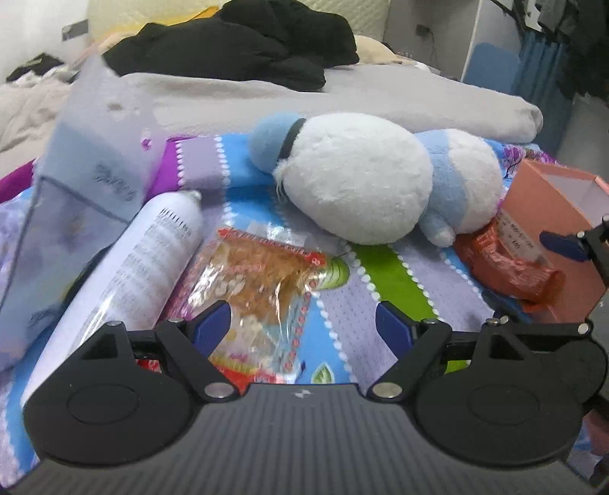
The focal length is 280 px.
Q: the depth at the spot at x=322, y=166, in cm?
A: 21.8 cm
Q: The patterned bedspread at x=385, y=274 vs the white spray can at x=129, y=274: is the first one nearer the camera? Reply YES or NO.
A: NO
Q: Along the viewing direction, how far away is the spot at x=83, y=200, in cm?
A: 13.1 cm
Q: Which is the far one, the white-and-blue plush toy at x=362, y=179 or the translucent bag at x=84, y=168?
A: The white-and-blue plush toy
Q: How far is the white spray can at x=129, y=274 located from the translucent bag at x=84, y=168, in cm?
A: 7.2 cm
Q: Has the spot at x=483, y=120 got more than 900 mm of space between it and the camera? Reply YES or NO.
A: NO
